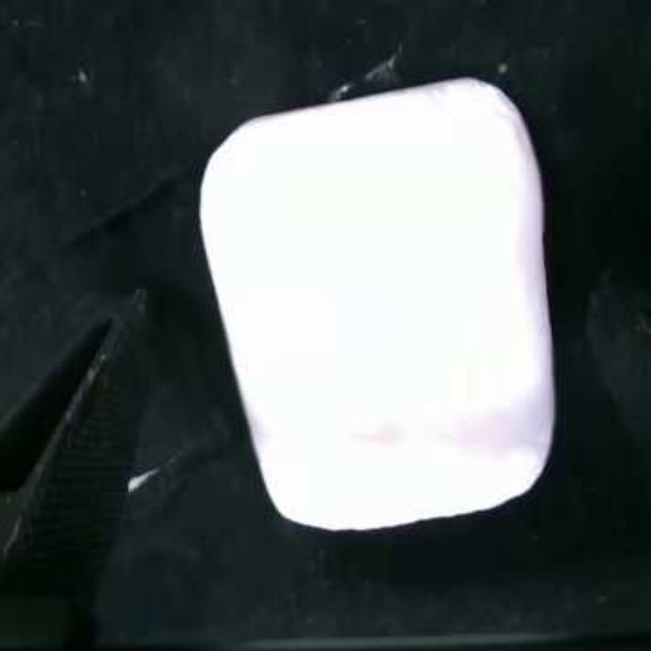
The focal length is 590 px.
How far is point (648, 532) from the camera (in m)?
0.139
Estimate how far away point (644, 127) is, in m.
0.112
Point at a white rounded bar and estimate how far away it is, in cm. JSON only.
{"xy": [382, 199], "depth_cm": 9.9}
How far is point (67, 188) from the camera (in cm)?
11.8
